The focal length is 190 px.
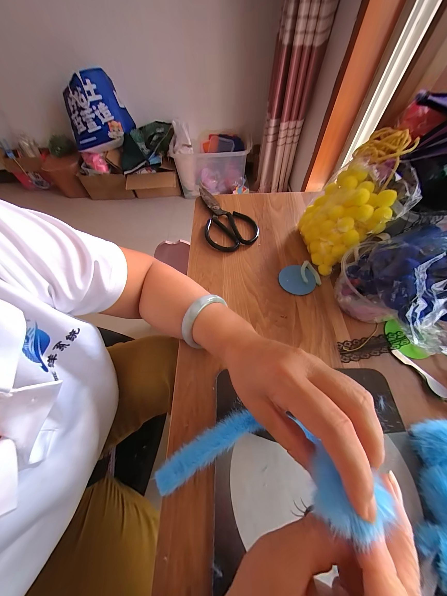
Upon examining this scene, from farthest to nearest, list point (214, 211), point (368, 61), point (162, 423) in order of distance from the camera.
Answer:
1. point (368, 61)
2. point (162, 423)
3. point (214, 211)

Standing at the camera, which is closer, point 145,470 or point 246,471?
point 246,471

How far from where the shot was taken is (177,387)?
248 mm

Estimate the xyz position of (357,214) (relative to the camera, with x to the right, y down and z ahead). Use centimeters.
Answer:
(18.0, -11.2, 25.8)

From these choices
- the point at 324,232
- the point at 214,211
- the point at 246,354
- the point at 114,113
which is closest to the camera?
the point at 246,354

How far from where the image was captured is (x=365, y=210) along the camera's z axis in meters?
0.25

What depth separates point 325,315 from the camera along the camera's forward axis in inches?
11.27

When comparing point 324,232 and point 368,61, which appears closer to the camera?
point 324,232

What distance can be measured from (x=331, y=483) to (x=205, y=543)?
159 mm

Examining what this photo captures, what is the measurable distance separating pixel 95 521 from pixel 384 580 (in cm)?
46.6

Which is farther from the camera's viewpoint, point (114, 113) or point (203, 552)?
point (114, 113)

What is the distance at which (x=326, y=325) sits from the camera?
0.916 feet

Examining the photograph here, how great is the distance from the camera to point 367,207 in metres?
0.25

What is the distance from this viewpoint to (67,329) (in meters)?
0.20

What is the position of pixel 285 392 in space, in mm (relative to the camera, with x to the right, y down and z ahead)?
(39, 59, 120)

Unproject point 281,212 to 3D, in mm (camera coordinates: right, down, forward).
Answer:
(122, -180, 405)

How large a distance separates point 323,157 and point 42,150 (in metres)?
1.96

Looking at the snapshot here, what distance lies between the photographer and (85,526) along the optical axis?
1.063ft

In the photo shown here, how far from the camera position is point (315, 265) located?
1.049ft

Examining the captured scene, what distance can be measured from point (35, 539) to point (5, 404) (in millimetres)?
126

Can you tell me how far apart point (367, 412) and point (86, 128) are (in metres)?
1.77

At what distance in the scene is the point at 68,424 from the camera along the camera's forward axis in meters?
0.22

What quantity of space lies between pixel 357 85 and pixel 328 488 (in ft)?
3.89
